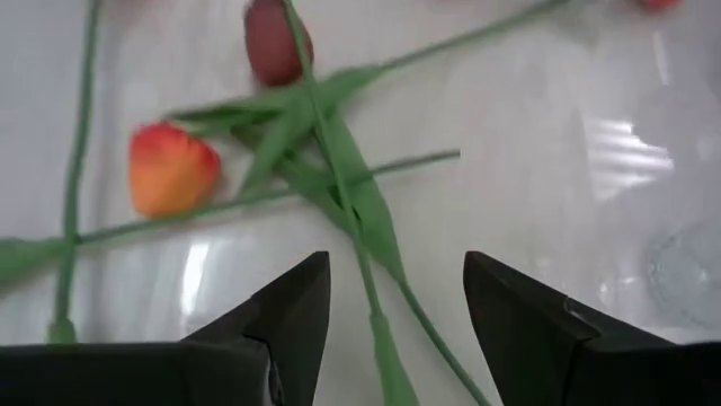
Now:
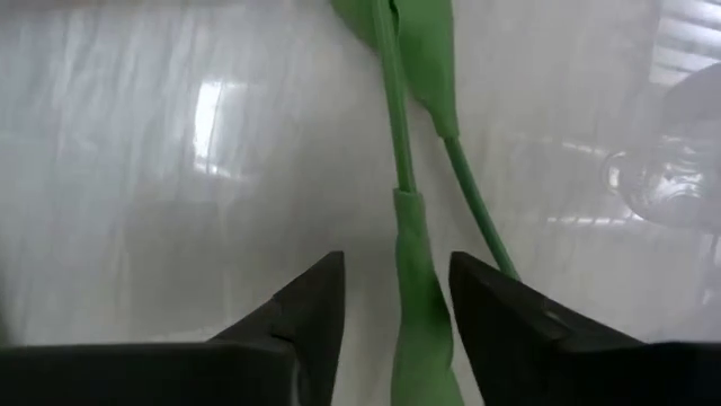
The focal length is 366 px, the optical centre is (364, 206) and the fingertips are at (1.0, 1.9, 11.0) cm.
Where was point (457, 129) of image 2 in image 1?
[404, 273]
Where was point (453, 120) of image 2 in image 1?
[400, 268]
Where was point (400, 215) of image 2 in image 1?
[375, 332]
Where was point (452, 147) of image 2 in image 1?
[405, 288]
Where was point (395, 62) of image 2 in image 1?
[361, 242]
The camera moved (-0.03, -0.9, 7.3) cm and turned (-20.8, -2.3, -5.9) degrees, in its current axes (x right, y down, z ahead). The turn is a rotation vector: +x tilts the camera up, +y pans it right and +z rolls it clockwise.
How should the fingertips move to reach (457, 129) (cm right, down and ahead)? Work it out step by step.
In image 1: (404, 273)
Lens distortion: small
Without the rotation = (404, 273) rotated by (20.8, 2.3, 5.9) degrees = (419, 143)
Disparity in x = 419 − 457 = -38 px
Pixels from centre = 419 − 364 = 55 px
Depth = (focal length × move right − pixels from centre × move ahead) / disparity = (366 × (-0.03) − 55 × 7.3) / (-38) = (-10.98 − 401.5) / (-38) = -412.48 / (-38) = 10.9 cm
Right of the camera = (x − centre x) × depth / focal length = (457 − 364) × 10.9 / 366 = 2.8 cm
Down from the camera = (y − centre y) × depth / focal length = (129 − 206) × 10.9 / 366 = -2.3 cm
From the fingertips = (right, down, depth) − fingertips = (2.8, -2.3, 10.9) − (1.0, 1.9, 11.0) = (1.8, -4.2, -0.1) cm
Would closing now pinch that exact spot? no
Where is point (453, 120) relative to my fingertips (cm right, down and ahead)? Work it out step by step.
In image 1: (400, 268)
Lens distortion: small
Without the rotation = (400, 268) rotated by (20.8, 2.3, 5.9) degrees = (415, 138)
Disparity in x = 415 − 453 = -38 px
Pixels from centre = 415 − 364 = 51 px
Depth = (focal length × move right − pixels from centre × move ahead) / disparity = (366 × (-0.03) − 51 × 7.3) / (-38) = (-10.98 − 372.3) / (-38) = -383.28 / (-38) = 10.1 cm
Right of the camera = (x − centre x) × depth / focal length = (453 − 364) × 10.1 / 366 = 2.5 cm
Down from the camera = (y − centre y) × depth / focal length = (120 − 206) × 10.1 / 366 = -2.4 cm
From the fingertips = (right, down, depth) − fingertips = (2.5, -2.4, 10.1) − (1.0, 1.9, 11.0) = (1.5, -4.3, -0.9) cm
Would closing now pinch that exact spot? no
